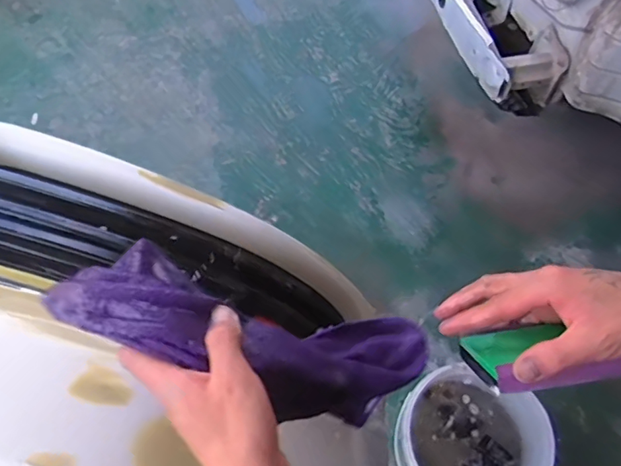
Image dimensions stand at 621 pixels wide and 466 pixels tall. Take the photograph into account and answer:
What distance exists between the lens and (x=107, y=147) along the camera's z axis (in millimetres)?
1748

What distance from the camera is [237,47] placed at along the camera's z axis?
1.88 meters

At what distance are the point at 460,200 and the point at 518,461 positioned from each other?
2.552 ft

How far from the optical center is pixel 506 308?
394 millimetres

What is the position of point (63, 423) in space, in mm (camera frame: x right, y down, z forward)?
(-216, 167, 443)

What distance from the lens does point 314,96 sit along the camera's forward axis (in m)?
1.80

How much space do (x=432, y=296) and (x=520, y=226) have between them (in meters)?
0.38

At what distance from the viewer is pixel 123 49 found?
6.372 feet

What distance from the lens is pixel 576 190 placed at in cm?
148.5

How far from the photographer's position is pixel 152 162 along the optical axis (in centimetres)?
171.3

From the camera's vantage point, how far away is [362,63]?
1.84 m

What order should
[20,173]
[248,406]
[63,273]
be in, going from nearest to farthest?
[248,406] < [63,273] < [20,173]

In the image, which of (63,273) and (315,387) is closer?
(315,387)

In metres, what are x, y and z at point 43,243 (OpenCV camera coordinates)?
(-0.266, 0.011, 0.507)

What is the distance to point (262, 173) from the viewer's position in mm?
1674

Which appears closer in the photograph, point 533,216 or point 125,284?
point 125,284

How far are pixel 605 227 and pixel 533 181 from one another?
0.24m

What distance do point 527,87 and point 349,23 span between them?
921 mm

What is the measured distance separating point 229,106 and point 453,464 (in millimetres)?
1316

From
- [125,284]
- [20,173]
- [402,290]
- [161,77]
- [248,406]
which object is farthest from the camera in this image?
[161,77]

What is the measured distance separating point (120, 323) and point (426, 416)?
0.95 meters

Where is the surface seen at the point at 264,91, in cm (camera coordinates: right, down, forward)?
(-16.5, -50.2, 180.5)

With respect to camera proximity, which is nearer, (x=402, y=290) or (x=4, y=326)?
(x=4, y=326)
